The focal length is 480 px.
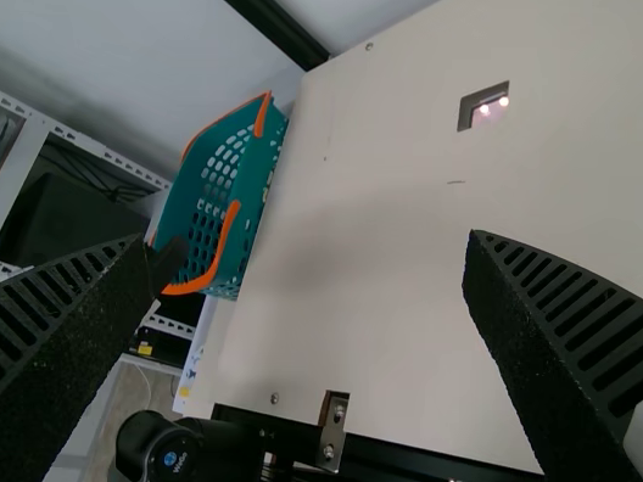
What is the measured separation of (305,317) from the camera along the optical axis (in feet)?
2.038

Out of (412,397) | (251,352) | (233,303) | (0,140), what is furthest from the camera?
(0,140)

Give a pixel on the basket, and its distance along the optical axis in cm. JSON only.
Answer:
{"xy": [264, 163], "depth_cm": 82.4}

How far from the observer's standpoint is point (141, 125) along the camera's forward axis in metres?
1.330

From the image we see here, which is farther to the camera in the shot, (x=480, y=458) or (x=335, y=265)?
(x=335, y=265)

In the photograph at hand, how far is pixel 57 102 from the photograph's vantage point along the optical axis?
1.314 metres

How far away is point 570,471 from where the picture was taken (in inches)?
3.00

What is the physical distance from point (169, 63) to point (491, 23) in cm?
72.4

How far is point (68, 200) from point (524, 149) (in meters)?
1.189

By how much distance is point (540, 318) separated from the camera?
0.087m

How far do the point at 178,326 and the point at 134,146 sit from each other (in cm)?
55.5

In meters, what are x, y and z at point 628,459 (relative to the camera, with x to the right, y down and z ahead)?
(0.041, 0.029, 0.061)

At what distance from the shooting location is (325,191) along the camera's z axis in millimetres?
703

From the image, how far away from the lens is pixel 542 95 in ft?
1.617

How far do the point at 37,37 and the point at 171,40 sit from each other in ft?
1.107

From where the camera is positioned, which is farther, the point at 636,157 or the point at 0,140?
the point at 0,140

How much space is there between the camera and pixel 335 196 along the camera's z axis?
680mm

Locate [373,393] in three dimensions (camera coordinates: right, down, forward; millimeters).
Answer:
(54, 160, 495)
